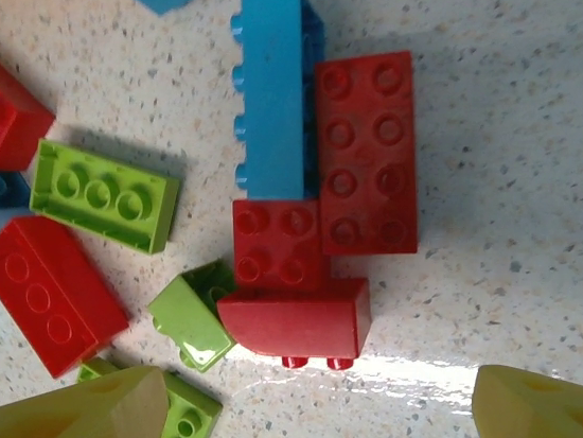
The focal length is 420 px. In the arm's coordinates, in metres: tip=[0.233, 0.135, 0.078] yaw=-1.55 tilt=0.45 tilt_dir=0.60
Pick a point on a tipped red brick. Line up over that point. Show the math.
Tipped red brick: pixel (295, 318)
Spot straight below the gripper: (349, 333)
Gap right in the picture ≈ -0.017 m
Gap up in the picture ≈ 0.004 m
Picture right, in the arm's axes = (cos(yaw), sin(yaw)) = (cos(-1.55), sin(-1.55)) = (0.021, -1.000)
Picture up, in the arm's axes = (-sin(yaw), cos(yaw)) = (1.000, 0.021)
Move = gap right × picture right + gap up × picture up = -0.017 × (0.021, -1.000) + 0.004 × (1.000, 0.021) = (0.004, 0.017) m
Target = tip + move = (0.233, 0.135) + (0.004, 0.017) = (0.237, 0.152) m
Distance to move = √(0.004² + 0.017²) = 0.017 m
Lined up to begin with (within 0.02 m)? 0.017 < 0.02, so yes
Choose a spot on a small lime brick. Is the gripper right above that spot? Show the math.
Small lime brick: pixel (194, 318)
Spot straight below the gripper: (349, 333)
Gap right in the picture ≈ -0.054 m
Gap up in the picture ≈ 0.001 m
Picture right, in the arm's axes = (cos(yaw), sin(yaw)) = (cos(-1.55), sin(-1.55)) = (0.021, -1.000)
Picture up, in the arm's axes = (-sin(yaw), cos(yaw)) = (1.000, 0.021)
Move = gap right × picture right + gap up × picture up = -0.054 × (0.021, -1.000) + 0.001 × (1.000, 0.021) = (0.000, 0.054) m
Target = tip + move = (0.233, 0.135) + (0.000, 0.054) = (0.233, 0.189) m
Distance to move = √(0.000² + 0.054²) = 0.054 m
Lined up (within 0.02 m)? 0.054 ≥ 0.02, so no
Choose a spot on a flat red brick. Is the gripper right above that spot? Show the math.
Flat red brick: pixel (367, 154)
Spot straight below the gripper: (349, 333)
Gap right in the picture ≈ 0.004 m
Gap up in the picture ≈ 0.056 m
Picture right, in the arm's axes = (cos(yaw), sin(yaw)) = (cos(-1.55), sin(-1.55)) = (0.021, -1.000)
Picture up, in the arm's axes = (-sin(yaw), cos(yaw)) = (1.000, 0.021)
Move = gap right × picture right + gap up × picture up = 0.004 × (0.021, -1.000) + 0.056 × (1.000, 0.021) = (0.056, -0.003) m
Target = tip + move = (0.233, 0.135) + (0.056, -0.003) = (0.289, 0.132) m
Distance to move = √(0.056² + (-0.003)²) = 0.056 m
Lined up (within 0.02 m)? 0.056 ≥ 0.02, so no
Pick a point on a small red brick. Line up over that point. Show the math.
Small red brick: pixel (279, 244)
Spot straight below the gripper: (349, 333)
Gap right in the picture ≈ -0.025 m
Gap up in the picture ≈ 0.027 m
Picture right, in the arm's axes = (cos(yaw), sin(yaw)) = (cos(-1.55), sin(-1.55)) = (0.021, -1.000)
Picture up, in the arm's axes = (-sin(yaw), cos(yaw)) = (1.000, 0.021)
Move = gap right × picture right + gap up × picture up = -0.025 × (0.021, -1.000) + 0.027 × (1.000, 0.021) = (0.026, 0.026) m
Target = tip + move = (0.233, 0.135) + (0.026, 0.026) = (0.259, 0.161) m
Distance to move = √(0.026² + 0.026²) = 0.037 m
Lined up to begin with (within 0.02 m)? 0.037 ≥ 0.02, so no
